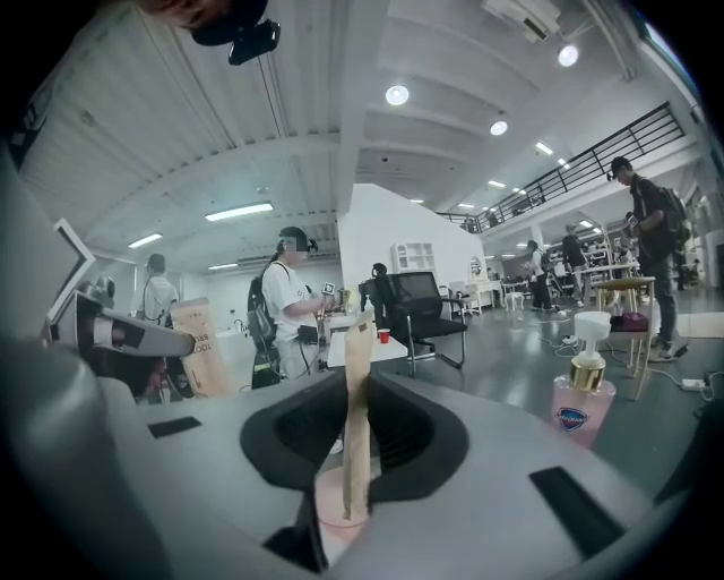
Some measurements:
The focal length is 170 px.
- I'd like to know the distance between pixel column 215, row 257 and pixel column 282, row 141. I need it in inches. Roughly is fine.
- about 172 inches
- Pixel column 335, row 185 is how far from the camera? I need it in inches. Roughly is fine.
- about 98 inches
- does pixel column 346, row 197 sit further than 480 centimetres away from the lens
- no
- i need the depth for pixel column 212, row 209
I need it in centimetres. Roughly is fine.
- about 234 centimetres
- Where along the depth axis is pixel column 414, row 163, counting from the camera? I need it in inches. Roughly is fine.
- about 209 inches
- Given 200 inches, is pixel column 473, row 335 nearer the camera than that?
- yes
